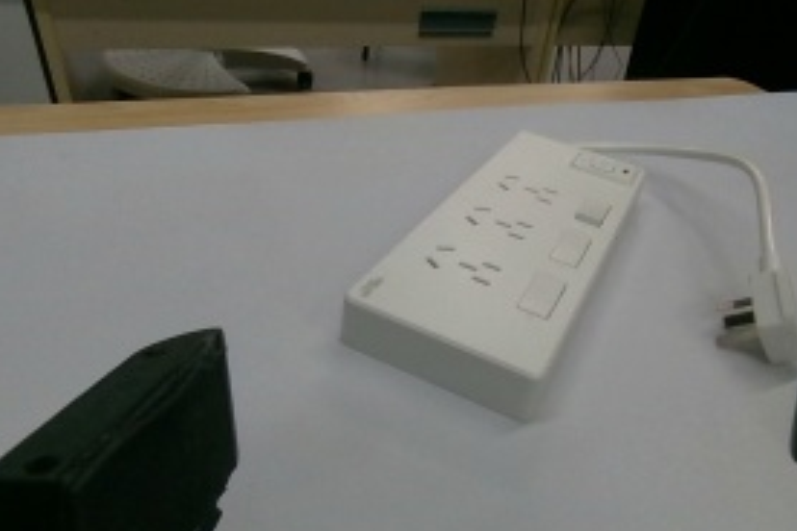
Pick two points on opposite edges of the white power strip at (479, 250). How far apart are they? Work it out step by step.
Physical size ≈ 8.4 cm
Opposite edges: (422, 223), (584, 299)
Size in the image = √((584 - 422)² + (299 - 223)²) = 179 px
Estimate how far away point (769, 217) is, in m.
0.320
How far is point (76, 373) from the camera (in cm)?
23.4
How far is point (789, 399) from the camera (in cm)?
27.7
